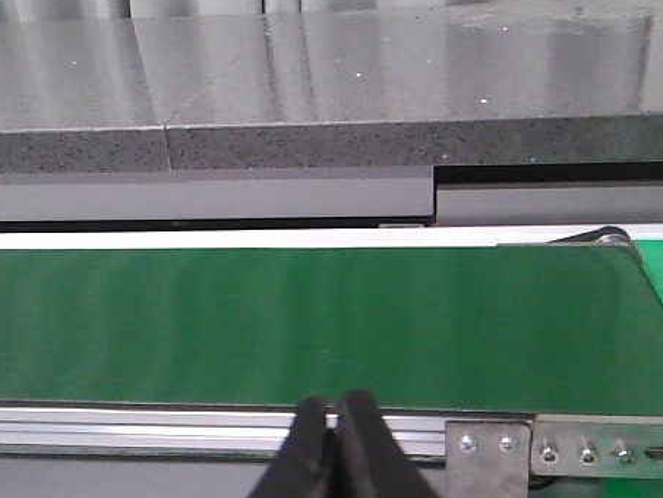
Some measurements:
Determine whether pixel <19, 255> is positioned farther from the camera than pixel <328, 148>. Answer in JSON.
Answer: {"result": false}
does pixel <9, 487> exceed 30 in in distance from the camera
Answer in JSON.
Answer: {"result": false}
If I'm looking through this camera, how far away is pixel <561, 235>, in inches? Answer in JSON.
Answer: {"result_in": 23.1}
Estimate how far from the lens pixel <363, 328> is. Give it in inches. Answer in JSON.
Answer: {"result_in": 13.9}
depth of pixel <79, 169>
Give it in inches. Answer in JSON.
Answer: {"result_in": 24.1}
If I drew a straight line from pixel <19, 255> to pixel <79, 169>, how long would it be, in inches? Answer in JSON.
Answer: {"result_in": 7.1}
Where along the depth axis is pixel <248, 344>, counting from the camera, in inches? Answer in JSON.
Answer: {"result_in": 13.6}
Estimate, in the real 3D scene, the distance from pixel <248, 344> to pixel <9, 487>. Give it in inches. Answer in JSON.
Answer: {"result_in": 5.7}
